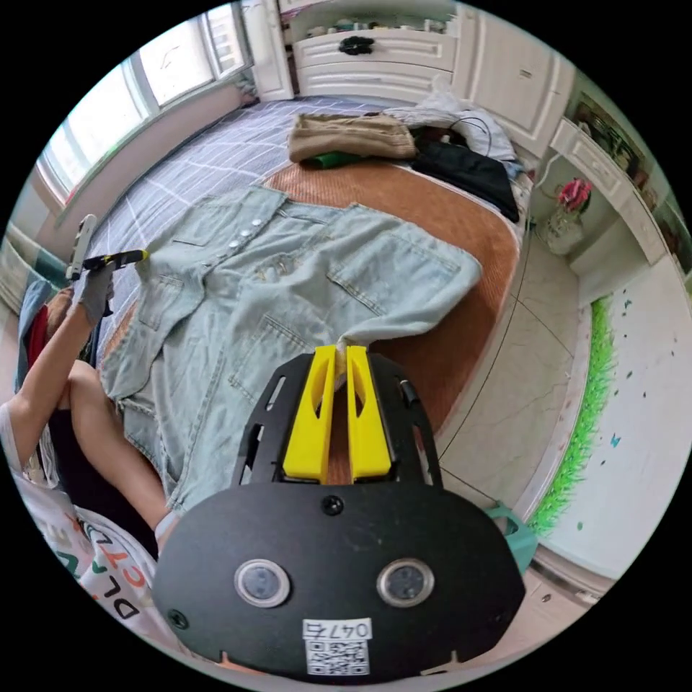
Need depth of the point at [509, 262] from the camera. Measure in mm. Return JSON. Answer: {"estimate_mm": 273}
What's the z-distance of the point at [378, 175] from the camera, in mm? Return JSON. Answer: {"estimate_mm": 334}
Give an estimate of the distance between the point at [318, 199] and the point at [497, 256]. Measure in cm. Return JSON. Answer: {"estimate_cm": 34.5}
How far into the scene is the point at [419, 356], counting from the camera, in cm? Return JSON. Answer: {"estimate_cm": 23.6}
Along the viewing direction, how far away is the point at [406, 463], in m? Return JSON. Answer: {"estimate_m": 0.060}
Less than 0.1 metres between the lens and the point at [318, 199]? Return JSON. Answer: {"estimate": false}
